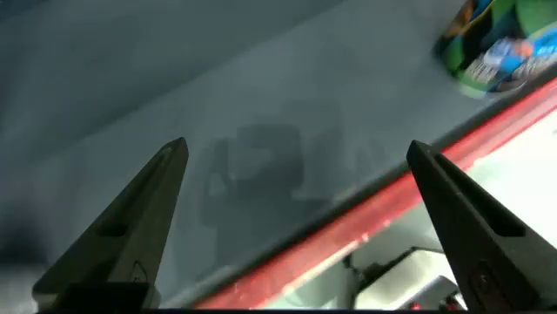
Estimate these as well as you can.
**Question:** Tell me the distance between the camera and the point at (x=406, y=205).
A: 11.9 centimetres
B: 21.3 centimetres
**Answer:** B

**Question:** Which of these is closer to the viewer: the point at (x=111, y=124) or the green can at (x=500, y=44)?
A: the green can at (x=500, y=44)
B: the point at (x=111, y=124)
**Answer:** A

**Question:** How far is the point at (x=354, y=48) from me, looking through this camera?
A: 22.8 centimetres
B: 10.9 centimetres
C: 5.2 centimetres
**Answer:** A

**Question:** Along the viewing direction, how far away is the point at (x=285, y=149)?
A: 20.3 centimetres
B: 9.7 centimetres
**Answer:** A

**Question:** Checking: how far is the point at (x=69, y=196) from my camera right now?
A: 20.1 centimetres
B: 10.0 centimetres
**Answer:** A

